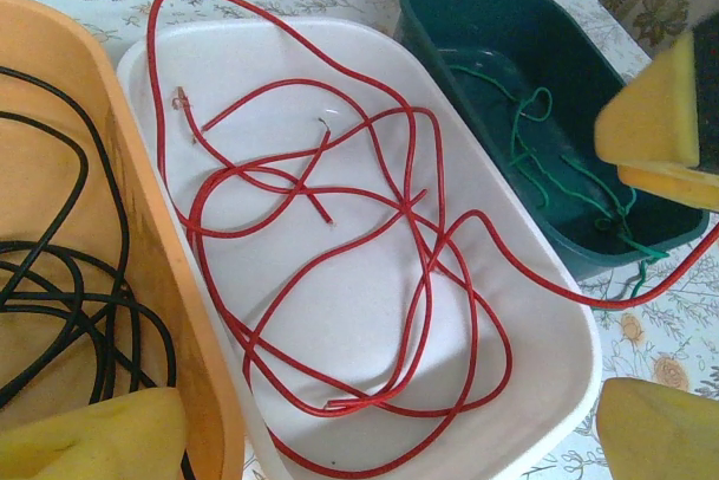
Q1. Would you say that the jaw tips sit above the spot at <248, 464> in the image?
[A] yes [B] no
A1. A

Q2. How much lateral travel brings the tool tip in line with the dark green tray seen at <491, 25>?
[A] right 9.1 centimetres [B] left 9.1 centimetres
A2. A

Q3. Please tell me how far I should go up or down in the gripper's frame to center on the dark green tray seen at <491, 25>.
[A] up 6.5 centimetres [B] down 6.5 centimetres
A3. A

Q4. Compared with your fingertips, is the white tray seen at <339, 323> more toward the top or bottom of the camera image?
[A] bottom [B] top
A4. B

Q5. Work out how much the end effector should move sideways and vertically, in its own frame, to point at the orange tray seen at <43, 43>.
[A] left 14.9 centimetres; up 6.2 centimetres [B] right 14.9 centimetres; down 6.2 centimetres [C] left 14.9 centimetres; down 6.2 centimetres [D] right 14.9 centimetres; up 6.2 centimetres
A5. A

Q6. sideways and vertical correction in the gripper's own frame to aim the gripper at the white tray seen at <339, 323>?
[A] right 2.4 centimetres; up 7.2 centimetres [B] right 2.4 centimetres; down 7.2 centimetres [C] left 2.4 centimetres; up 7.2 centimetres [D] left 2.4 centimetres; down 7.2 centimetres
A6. D

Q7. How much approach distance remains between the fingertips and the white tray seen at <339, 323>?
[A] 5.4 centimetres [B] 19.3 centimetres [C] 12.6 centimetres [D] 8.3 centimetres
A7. C

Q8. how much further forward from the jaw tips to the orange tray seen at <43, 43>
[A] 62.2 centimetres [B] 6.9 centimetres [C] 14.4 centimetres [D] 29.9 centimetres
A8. C

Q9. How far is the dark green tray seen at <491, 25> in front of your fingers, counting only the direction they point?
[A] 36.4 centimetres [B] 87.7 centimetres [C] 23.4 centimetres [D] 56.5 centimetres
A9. A

